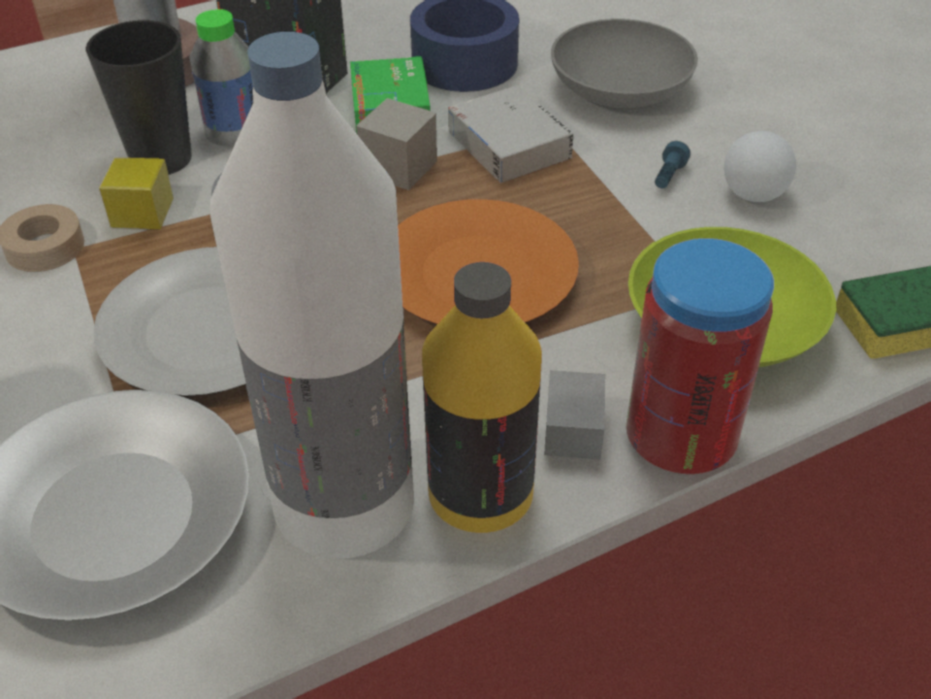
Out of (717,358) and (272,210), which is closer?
(272,210)

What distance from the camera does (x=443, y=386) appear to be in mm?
585

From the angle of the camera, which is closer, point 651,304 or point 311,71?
point 311,71

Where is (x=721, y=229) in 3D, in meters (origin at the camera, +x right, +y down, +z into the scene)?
(0.192, -0.090, 0.820)

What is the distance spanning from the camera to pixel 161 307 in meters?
0.804

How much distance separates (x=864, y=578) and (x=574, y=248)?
3.154 ft

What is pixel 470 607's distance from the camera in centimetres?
65.0

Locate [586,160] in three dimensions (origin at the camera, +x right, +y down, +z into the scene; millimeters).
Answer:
(104, -162, 941)

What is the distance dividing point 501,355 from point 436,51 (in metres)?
0.506

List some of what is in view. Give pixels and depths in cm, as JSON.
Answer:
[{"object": "bowl", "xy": [624, 61], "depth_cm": 104.7}, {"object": "plate", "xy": [114, 502], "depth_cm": 67.7}]

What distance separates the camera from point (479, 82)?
1.014 m

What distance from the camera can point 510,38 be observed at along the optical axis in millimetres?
1005

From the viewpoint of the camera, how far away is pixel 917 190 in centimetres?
90.8

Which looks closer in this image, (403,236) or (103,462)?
(103,462)

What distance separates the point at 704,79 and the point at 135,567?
0.690 meters

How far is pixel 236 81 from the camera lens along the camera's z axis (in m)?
0.918

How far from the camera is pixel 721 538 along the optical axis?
1.609 meters

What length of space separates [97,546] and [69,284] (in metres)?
0.254
